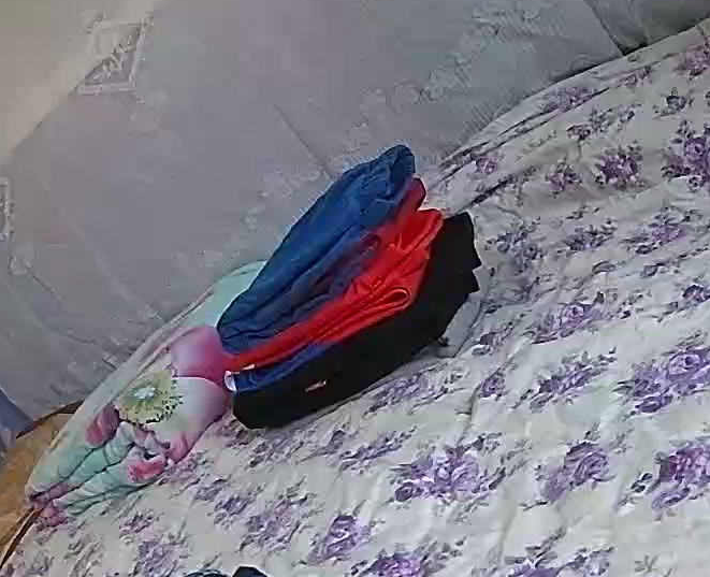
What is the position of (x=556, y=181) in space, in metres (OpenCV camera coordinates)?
(0.223, -0.125, 0.720)

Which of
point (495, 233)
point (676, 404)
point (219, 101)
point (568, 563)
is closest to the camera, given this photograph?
point (568, 563)

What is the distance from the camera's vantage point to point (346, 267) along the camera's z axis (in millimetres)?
613

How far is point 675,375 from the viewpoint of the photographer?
12.92 inches

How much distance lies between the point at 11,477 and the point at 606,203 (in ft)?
3.608

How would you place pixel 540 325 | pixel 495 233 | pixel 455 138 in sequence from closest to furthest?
pixel 540 325 < pixel 495 233 < pixel 455 138

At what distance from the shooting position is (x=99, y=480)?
2.739 feet

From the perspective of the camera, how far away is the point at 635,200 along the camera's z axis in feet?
2.033

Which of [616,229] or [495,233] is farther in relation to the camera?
[495,233]

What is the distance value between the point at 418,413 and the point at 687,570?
30.0 cm

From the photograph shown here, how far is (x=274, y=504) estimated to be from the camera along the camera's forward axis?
50.1cm

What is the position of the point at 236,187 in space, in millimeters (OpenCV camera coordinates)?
(-198, -166, 1070)

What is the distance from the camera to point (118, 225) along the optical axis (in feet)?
3.844

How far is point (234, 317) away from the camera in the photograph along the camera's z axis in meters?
0.670

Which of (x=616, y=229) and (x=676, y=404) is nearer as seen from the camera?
(x=676, y=404)

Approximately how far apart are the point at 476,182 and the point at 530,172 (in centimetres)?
8.1

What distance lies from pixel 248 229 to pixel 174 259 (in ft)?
0.556

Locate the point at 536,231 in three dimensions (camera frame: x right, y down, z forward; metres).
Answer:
(0.202, -0.066, 0.726)

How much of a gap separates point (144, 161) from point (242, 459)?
2.142 feet

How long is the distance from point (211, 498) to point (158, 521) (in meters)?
0.071

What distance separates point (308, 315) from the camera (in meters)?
0.629

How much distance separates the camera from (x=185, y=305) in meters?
1.190

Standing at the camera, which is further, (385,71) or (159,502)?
(385,71)
